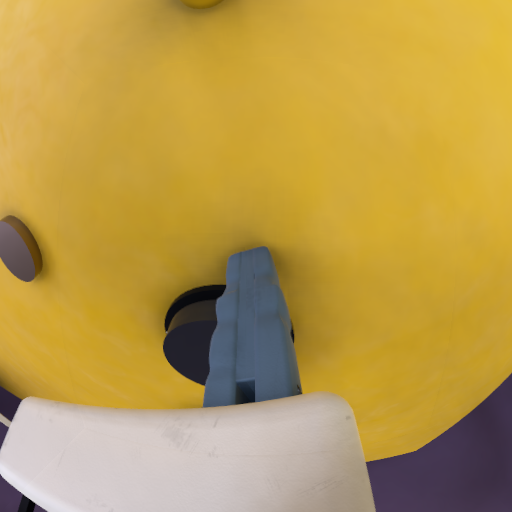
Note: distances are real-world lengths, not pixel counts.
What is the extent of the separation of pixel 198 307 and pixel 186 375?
63 millimetres

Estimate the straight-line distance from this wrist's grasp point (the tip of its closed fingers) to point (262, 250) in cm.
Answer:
1.5

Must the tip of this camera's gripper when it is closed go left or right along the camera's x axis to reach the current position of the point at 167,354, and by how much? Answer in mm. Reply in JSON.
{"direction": "left", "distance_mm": 55}

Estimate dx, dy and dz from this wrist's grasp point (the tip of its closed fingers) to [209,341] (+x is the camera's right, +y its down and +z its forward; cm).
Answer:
(-2.4, 4.3, 0.2)

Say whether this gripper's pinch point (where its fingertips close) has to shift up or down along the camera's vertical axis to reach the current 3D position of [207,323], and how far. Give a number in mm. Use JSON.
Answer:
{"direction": "down", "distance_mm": 30}

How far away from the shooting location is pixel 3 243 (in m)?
0.129

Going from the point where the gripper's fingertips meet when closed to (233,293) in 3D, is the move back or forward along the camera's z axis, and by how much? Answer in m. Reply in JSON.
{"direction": "back", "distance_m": 0.035}

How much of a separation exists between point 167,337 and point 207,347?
2.5cm

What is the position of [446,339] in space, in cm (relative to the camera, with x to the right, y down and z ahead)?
(16.6, 7.3, 16.9)

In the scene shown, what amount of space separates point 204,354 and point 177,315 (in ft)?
0.096

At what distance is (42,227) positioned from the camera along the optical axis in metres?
0.131

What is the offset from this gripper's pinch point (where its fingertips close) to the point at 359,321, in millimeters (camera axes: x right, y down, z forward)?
(72, 38, 21)

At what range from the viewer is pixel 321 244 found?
128mm

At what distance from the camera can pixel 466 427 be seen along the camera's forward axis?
63.2cm

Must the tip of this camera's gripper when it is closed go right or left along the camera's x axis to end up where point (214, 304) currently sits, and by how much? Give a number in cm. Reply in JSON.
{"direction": "left", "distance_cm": 2.1}

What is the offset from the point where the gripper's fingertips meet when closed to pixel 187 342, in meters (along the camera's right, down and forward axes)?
(-0.038, 0.045, 0.004)

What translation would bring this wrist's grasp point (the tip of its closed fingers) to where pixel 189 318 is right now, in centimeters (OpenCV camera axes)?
(-3.4, 2.9, -0.3)

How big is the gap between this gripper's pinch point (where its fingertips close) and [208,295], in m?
0.032

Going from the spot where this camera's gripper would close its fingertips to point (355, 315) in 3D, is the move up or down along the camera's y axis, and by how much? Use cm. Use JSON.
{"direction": "down", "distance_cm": 3.3}

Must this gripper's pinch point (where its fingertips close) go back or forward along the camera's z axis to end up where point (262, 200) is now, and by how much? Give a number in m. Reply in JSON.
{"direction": "back", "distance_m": 0.019}
